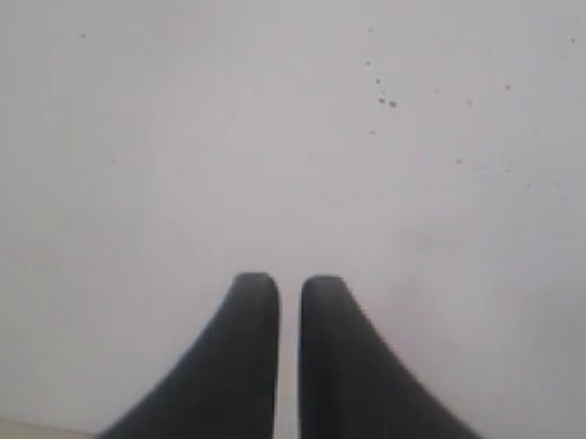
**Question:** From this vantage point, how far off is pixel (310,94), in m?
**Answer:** Its depth is about 0.537 metres.

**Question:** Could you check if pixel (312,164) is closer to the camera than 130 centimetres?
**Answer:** Yes

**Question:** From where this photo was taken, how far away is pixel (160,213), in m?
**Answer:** 0.559 metres from the camera.

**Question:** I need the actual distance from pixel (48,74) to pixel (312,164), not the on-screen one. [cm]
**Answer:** The distance is about 18.0 centimetres.

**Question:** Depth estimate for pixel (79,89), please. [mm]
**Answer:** 536 millimetres or so.

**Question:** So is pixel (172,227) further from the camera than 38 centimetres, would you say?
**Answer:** Yes

